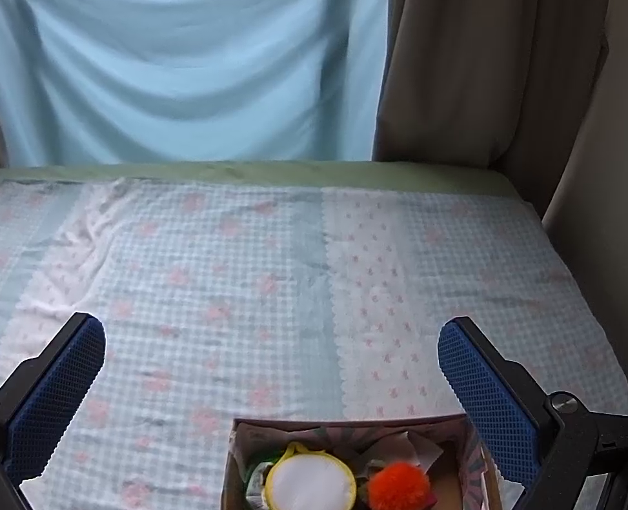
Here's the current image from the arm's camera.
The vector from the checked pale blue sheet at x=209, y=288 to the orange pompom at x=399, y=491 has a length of 47 cm.
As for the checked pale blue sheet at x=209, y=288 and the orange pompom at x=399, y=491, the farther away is the checked pale blue sheet.
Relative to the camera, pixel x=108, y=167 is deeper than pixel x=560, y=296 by 20 cm.
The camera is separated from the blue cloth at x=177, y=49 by 93 cm.
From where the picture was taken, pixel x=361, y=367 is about 61 cm away.
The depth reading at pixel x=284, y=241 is 78 cm.
